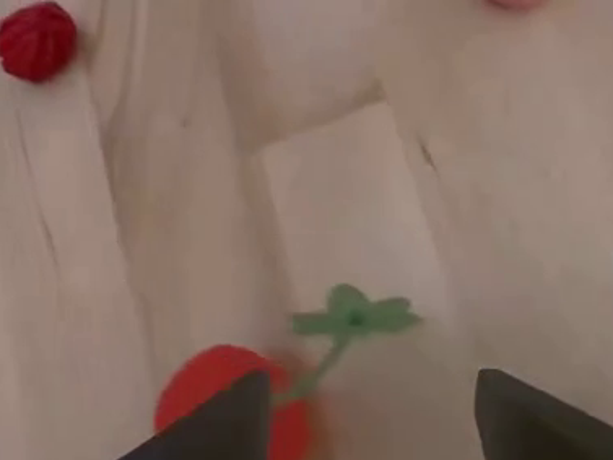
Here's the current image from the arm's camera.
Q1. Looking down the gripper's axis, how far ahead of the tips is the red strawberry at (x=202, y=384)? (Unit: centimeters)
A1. 1.6 centimeters.

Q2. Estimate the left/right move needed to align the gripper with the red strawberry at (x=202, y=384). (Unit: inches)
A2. Left: 1.6 inches.

